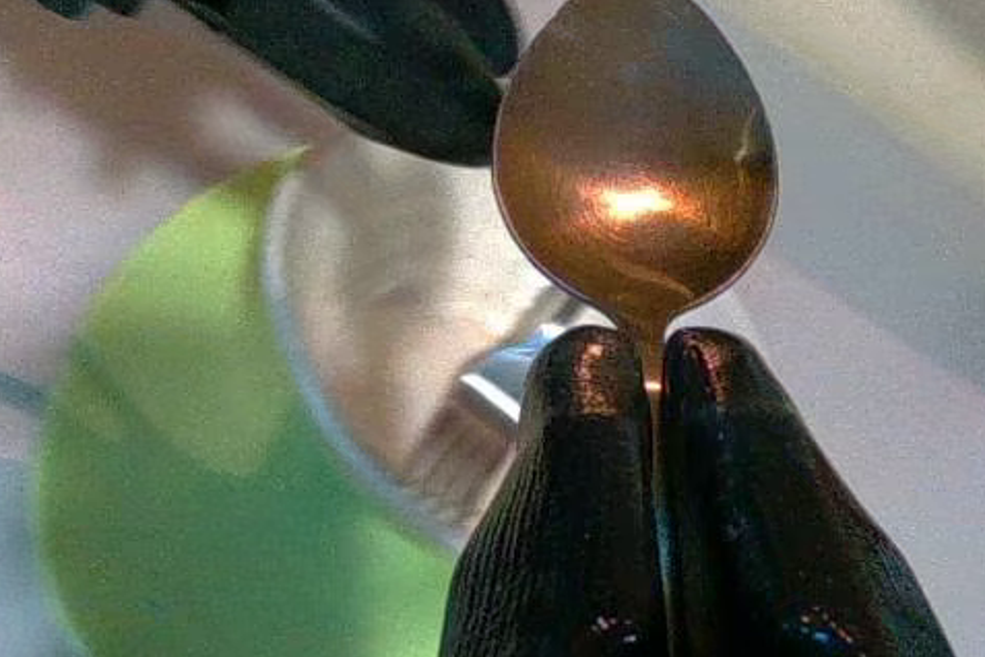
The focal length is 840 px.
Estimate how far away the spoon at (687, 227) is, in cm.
12.8
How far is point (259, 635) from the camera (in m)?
0.19
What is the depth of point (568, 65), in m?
0.12
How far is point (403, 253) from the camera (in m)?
0.25
